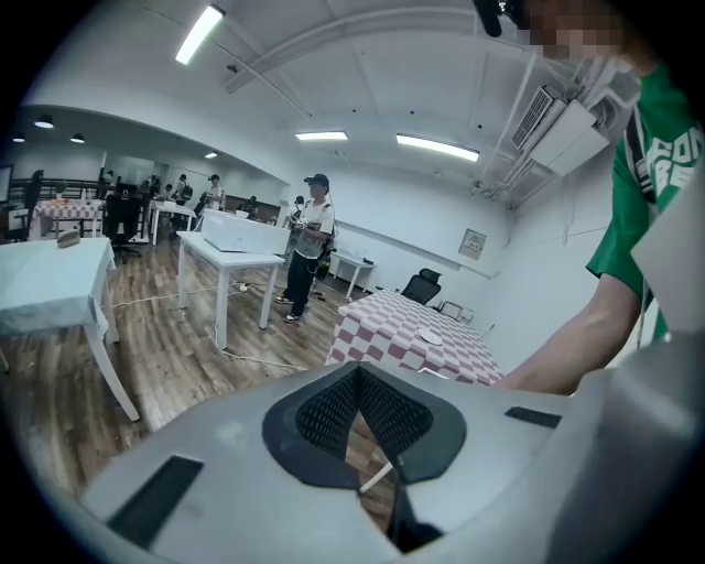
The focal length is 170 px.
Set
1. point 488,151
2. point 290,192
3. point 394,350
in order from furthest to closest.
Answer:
point 290,192, point 488,151, point 394,350

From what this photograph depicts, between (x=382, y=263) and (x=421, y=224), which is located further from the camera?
(x=382, y=263)

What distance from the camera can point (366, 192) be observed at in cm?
368.6

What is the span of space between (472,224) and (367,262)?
2.390 m

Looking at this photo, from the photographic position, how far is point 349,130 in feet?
8.762

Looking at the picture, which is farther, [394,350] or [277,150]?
[277,150]

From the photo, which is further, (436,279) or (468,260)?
(468,260)

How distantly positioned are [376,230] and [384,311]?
2996 millimetres

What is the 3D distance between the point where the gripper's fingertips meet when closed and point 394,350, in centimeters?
72.7

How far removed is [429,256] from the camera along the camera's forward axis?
11.102ft

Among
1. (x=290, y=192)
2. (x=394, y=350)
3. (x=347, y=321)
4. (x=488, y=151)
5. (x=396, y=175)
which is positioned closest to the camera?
(x=394, y=350)

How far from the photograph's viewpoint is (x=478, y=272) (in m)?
3.015

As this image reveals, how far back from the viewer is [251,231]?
112.9 cm

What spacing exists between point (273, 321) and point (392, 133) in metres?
3.566

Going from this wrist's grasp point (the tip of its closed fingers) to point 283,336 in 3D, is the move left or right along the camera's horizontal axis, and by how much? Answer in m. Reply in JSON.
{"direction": "left", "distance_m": 0.739}

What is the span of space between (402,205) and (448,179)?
45.40 inches

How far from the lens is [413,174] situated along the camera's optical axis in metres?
3.236

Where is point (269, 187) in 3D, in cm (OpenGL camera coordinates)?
(-280.4, 304.7, -459.6)

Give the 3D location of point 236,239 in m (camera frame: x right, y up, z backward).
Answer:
(-0.875, 0.311, -1.043)

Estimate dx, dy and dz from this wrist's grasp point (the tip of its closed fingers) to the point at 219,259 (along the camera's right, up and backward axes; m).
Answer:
(-0.865, 0.197, -0.761)

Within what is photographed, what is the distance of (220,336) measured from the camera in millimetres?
1043

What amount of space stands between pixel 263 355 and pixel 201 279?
1630mm

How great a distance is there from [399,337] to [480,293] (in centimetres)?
328.8

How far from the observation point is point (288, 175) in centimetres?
410.9

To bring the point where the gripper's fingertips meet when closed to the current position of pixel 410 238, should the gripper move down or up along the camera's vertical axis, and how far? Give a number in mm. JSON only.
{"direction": "up", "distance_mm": 1005}

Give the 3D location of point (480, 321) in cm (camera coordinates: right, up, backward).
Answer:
(232.7, -72.9, -266.5)

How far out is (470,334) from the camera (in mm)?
1204
